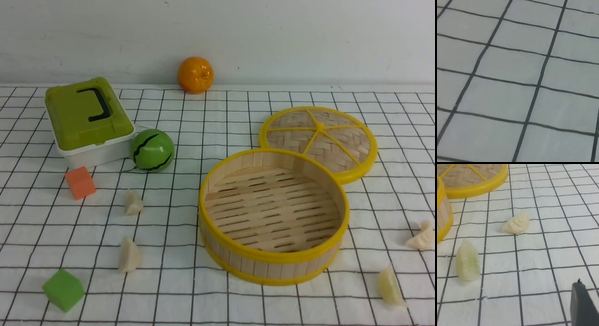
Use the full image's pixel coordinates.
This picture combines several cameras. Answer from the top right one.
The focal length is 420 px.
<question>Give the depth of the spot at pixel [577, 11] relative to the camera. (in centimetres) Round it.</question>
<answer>The spot at pixel [577, 11] sits about 39 centimetres away.</answer>
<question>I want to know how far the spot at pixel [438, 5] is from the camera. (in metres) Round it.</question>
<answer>I'd say 0.38 metres.</answer>
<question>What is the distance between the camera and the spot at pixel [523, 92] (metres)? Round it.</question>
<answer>Its depth is about 0.30 metres.</answer>
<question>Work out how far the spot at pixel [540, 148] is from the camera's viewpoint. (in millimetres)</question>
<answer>About 266 millimetres.</answer>
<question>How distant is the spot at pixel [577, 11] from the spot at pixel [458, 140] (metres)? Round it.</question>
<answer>About 0.18 metres.</answer>
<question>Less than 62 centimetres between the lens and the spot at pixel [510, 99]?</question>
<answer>yes</answer>
